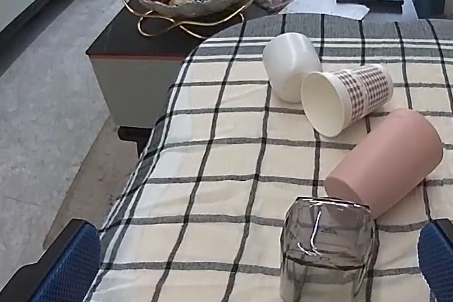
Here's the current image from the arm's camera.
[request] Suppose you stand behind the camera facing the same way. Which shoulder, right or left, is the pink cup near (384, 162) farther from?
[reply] left
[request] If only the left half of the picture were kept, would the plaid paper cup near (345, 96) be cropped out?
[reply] yes
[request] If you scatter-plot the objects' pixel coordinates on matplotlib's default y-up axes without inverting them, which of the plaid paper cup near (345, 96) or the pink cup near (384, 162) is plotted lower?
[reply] the plaid paper cup
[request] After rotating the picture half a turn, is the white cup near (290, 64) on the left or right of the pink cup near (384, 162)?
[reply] right
